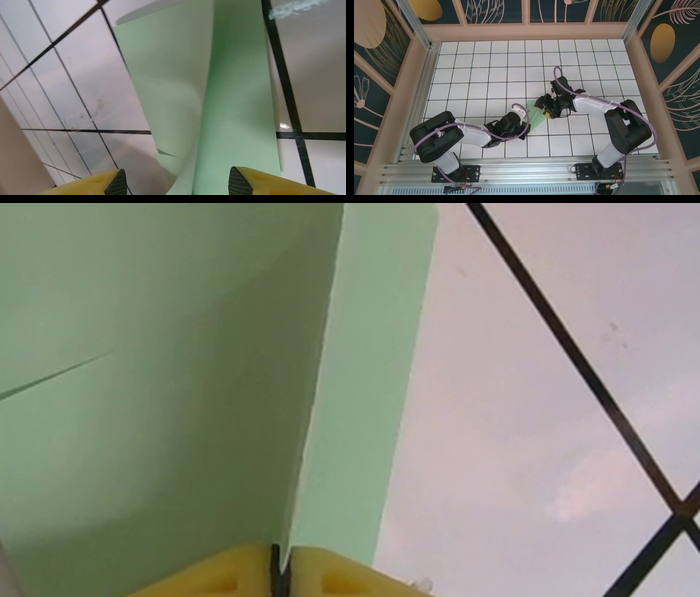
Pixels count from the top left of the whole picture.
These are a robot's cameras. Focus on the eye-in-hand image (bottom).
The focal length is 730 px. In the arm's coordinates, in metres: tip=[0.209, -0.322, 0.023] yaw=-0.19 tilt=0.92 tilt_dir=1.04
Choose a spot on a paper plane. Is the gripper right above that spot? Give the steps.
Paper plane: at (183, 207)
Spot straight below the gripper: (239, 587)
Offset right in the image ≈ -0.012 m
Offset up in the image ≈ 0.060 m
Image right, in the arm's axes = (cos(yaw), sin(yaw)) = (cos(-0.19), sin(-0.19)) = (0.982, -0.189)
Image up, in the arm's axes = (-sin(yaw), cos(yaw)) = (0.189, 0.982)
Move = offset right * image right + offset up * image up = -0.012 * (0.982, -0.189) + 0.060 * (0.189, 0.982) = (0.000, 0.061) m
Target = tip + move = (0.209, -0.322) + (0.000, 0.061) = (0.209, -0.261) m
Length of the move = sqrt(0.000^2 + 0.061^2) = 0.061 m
Lined up (within 0.02 m)? 0.061 >= 0.02, so no
